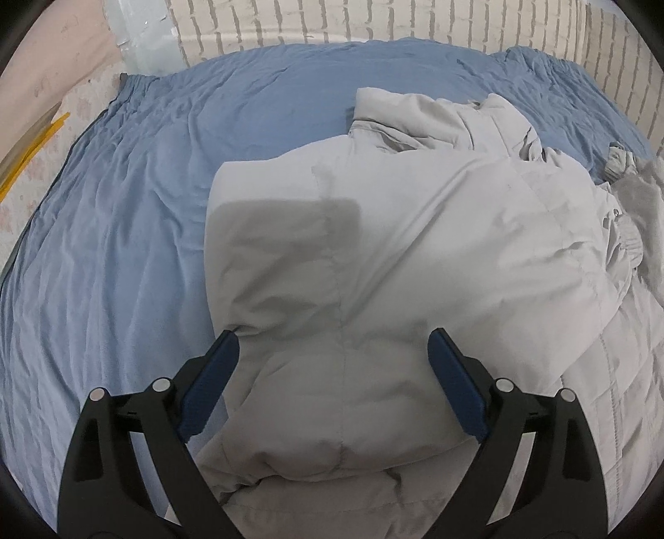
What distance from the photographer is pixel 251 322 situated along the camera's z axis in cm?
14.0

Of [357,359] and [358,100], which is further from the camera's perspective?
[358,100]

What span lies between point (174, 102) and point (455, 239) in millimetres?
782

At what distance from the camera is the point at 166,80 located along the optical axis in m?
0.632

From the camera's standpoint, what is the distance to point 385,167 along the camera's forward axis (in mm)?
182

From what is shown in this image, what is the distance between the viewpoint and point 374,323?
137mm

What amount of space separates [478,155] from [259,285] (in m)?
0.202

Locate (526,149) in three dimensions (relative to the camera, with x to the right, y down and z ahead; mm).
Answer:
(225, -138, 207)

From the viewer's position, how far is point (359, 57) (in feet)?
1.776

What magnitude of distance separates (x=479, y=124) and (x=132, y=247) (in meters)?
0.450

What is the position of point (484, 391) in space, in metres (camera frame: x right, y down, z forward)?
(0.051, 0.040, 0.068)

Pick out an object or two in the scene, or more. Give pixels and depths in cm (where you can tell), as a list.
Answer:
- large pale grey padded jacket [394,257]: 14.8 cm
- white brick-pattern wall [373,20]
- blue bed sheet [124,248]: 28.0 cm
- yellow strip [41,141]

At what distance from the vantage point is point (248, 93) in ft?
1.524

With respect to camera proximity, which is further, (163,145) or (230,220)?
(163,145)

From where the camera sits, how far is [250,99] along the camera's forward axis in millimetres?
442

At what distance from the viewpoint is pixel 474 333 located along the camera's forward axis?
12.0 centimetres

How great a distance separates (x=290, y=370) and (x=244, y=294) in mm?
51

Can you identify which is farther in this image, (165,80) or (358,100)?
(165,80)
